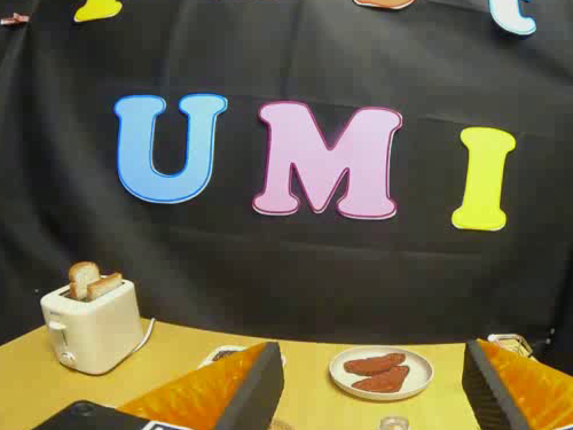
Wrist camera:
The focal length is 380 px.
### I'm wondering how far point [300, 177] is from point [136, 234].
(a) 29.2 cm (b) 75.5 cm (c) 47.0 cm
(c)

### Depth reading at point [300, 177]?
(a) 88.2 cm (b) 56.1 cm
(a)

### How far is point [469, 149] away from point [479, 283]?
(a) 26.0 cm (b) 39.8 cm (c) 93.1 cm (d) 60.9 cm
(b)

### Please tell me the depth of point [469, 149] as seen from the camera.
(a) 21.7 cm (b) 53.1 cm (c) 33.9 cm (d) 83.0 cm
(d)

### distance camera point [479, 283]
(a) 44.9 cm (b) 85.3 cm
(b)

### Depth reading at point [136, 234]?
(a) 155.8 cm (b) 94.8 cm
(b)

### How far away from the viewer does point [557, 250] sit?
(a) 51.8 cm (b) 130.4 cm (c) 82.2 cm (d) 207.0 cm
(c)

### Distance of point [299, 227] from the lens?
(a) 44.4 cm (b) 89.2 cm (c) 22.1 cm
(b)

